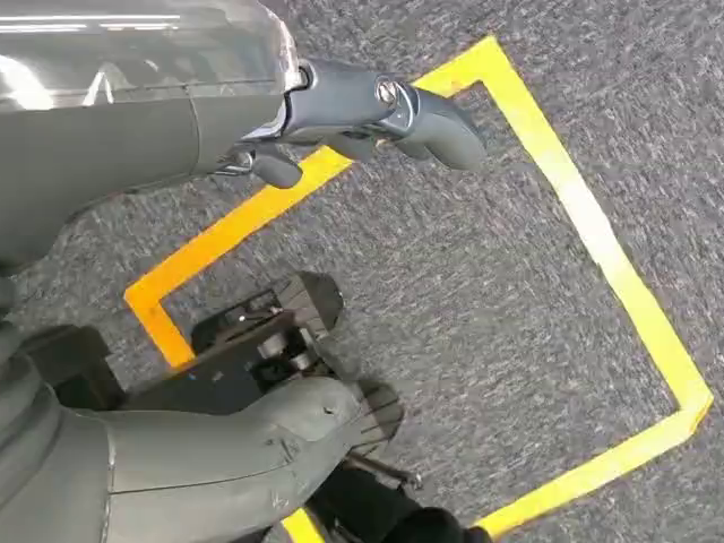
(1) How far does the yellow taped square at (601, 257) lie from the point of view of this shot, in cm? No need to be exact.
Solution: Roughly 36 cm
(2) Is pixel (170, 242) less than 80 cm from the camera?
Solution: Yes
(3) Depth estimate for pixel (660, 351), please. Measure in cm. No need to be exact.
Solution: Roughly 37 cm
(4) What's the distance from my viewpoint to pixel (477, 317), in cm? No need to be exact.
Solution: Roughly 37 cm
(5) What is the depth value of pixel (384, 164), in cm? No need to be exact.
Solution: Roughly 35 cm
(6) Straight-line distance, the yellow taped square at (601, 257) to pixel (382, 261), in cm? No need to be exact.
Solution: Roughly 16 cm
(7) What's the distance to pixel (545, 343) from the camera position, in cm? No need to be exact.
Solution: Roughly 37 cm
